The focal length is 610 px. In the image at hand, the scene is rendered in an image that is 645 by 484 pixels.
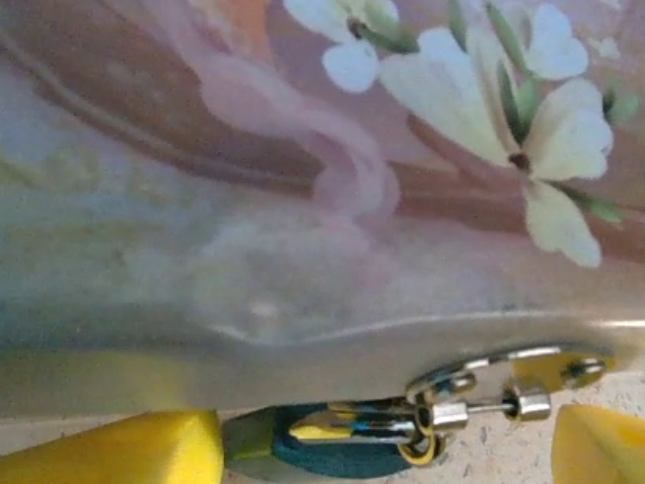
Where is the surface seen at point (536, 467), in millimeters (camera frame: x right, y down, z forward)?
(50, 53, 141)

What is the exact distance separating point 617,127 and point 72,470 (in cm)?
7.3

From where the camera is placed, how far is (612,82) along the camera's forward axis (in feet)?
0.215

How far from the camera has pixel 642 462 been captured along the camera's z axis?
0.226 ft

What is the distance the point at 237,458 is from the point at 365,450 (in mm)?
24

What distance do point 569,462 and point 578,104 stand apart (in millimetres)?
53

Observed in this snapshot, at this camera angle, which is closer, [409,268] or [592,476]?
[409,268]

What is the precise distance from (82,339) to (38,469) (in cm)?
4.3

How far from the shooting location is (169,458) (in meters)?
0.077

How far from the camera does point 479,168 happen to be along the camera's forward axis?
0.054m

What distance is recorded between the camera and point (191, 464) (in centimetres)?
8.5

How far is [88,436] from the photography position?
8.2cm

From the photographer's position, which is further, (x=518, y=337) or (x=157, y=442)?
(x=157, y=442)

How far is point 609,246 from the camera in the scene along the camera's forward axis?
0.056 metres

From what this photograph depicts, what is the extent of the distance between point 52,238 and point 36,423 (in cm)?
8.5

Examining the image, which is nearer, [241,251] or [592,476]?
[241,251]

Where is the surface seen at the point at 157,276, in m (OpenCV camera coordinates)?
(-0.011, 0.002, 0.041)

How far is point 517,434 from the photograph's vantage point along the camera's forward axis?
14.2 centimetres

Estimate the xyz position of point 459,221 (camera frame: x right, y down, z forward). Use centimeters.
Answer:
(1.2, -0.2, 5.1)

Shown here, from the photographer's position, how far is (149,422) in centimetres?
8.6

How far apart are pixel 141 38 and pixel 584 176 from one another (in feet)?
0.139
